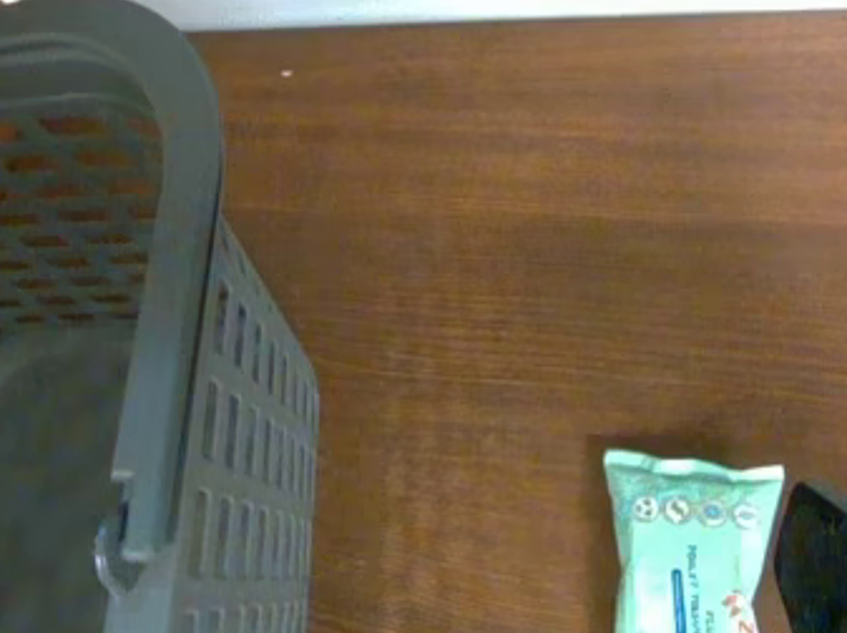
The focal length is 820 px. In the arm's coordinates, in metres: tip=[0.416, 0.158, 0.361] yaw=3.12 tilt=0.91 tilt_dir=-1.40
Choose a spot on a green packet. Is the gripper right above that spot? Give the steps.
Green packet: at (694, 508)
Where the gripper would land: (545, 601)
Gap right in the picture ≈ 0.076 m
Gap up in the picture ≈ 0.042 m
Picture right, in the arm's axes = (cos(yaw), sin(yaw)) = (cos(3.12), sin(3.12)) = (-1.000, 0.022)
Picture up, in the arm's axes = (-sin(yaw), cos(yaw)) = (-0.022, -1.000)
Move = gap right × picture right + gap up × picture up = 0.076 × (-1.000, 0.022) + 0.042 × (-0.022, -1.000) = (-0.077, -0.040) m
Target = tip + move = (0.416, 0.158) + (-0.077, -0.040) = (0.339, 0.118) m
Length of the move = √((-0.077)² + (-0.040)²) = 0.087 m
Lined up (within 0.02 m)? 0.087 ≥ 0.02, so no
